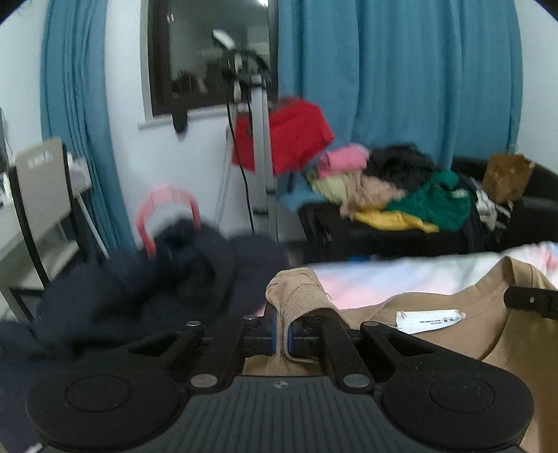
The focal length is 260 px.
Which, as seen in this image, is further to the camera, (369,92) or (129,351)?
(369,92)

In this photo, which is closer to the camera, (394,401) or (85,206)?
(394,401)

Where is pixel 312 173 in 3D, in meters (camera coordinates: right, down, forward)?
(0.154, -0.294, 1.066)

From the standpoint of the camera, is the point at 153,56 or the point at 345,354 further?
the point at 153,56

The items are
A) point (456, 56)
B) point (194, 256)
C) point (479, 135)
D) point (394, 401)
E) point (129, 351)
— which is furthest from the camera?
point (479, 135)

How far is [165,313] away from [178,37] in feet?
4.635

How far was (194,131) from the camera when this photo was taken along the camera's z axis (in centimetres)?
115.8

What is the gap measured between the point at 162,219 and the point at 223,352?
4.522 feet

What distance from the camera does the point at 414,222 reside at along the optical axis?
2.693 feet

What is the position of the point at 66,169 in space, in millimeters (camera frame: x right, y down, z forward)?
(-944, -330, 866)

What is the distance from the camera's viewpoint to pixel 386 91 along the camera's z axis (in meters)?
1.021

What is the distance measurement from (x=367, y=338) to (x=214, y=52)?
142.9cm

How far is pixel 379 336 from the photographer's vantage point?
3.25 inches

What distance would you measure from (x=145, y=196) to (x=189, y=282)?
1272 millimetres

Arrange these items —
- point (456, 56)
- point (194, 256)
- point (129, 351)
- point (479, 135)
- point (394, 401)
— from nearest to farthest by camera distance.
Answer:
point (394, 401) → point (129, 351) → point (194, 256) → point (456, 56) → point (479, 135)

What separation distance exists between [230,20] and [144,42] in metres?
0.444

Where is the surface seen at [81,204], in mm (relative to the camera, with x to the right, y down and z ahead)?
(-994, -195, 1054)

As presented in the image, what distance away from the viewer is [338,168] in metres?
1.035

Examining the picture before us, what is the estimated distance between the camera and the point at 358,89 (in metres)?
0.974

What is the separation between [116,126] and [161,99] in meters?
0.282

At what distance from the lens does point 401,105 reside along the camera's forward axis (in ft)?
3.438

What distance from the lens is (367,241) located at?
792 millimetres

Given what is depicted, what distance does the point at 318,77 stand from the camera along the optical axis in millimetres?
939
